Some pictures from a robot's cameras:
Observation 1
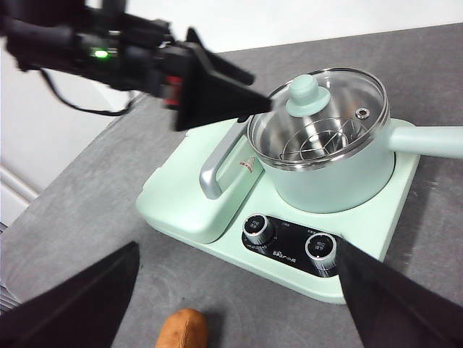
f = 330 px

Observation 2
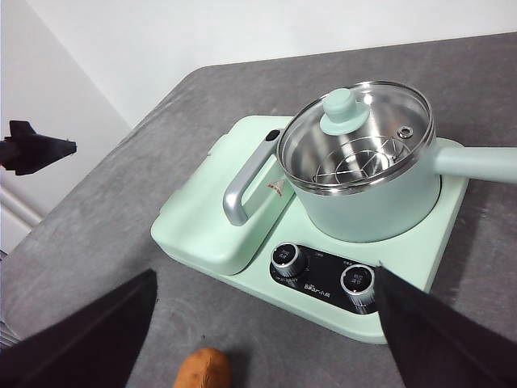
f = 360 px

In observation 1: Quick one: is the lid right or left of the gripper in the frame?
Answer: Right
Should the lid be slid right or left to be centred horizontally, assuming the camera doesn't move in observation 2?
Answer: Left
